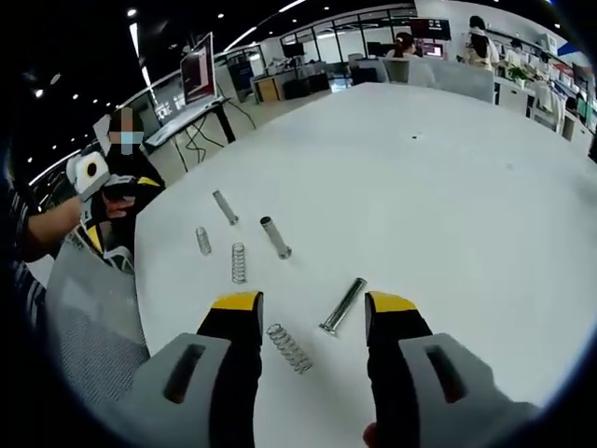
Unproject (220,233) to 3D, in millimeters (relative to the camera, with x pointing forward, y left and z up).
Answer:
(290, 135, -30)

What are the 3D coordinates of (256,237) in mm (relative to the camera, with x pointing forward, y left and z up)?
(267, 70, -32)

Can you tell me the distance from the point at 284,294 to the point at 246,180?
28.0cm

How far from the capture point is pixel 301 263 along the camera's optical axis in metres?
0.218

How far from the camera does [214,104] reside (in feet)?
1.740

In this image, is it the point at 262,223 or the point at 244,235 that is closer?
the point at 262,223

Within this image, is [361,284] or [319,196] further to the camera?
[319,196]

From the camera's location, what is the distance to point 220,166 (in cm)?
50.6

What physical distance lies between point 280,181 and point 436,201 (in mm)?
270

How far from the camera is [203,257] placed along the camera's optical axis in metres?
0.260

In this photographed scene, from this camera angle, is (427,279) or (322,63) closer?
(427,279)

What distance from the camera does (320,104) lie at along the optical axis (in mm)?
801

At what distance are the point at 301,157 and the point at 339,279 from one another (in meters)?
0.306

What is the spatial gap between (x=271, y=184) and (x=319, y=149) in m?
0.152

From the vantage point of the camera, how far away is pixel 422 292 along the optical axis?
0.515ft

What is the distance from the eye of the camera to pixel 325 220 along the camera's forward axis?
261 mm

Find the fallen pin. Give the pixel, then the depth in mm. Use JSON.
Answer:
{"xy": [342, 305], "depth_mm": 167}

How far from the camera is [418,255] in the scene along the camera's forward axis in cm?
18.8
